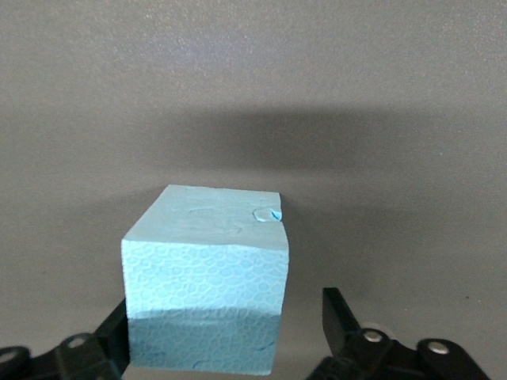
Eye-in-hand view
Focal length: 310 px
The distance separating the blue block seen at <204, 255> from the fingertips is 7.4 cm.
